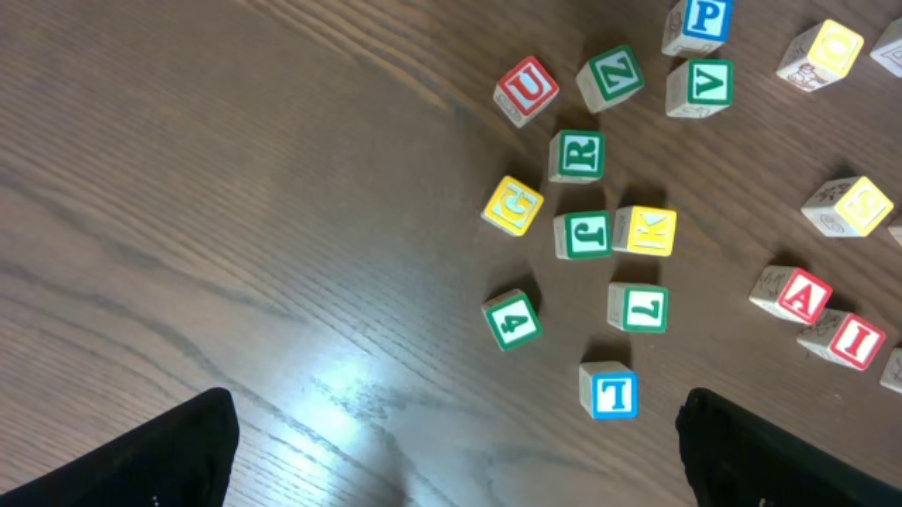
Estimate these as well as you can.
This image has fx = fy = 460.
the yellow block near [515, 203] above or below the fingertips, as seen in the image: above
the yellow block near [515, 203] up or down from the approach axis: down
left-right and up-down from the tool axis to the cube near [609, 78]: right by 10.1 centimeters; up by 4.5 centimeters
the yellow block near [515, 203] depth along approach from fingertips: 21.3 centimeters
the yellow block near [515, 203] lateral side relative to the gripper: right
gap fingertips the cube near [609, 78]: 27.0 centimeters
